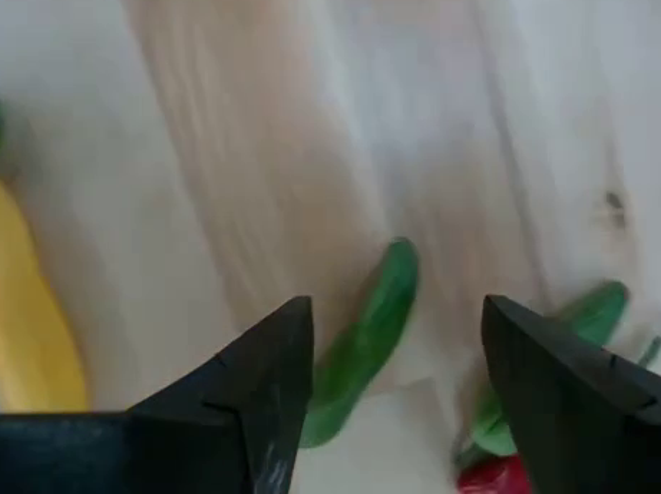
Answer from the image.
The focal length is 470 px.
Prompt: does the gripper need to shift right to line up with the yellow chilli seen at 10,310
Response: no

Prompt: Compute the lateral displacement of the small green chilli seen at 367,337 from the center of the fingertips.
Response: It comes to 7 mm left.

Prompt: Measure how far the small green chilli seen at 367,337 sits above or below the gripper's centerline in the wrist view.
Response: A correction of 7 mm down.

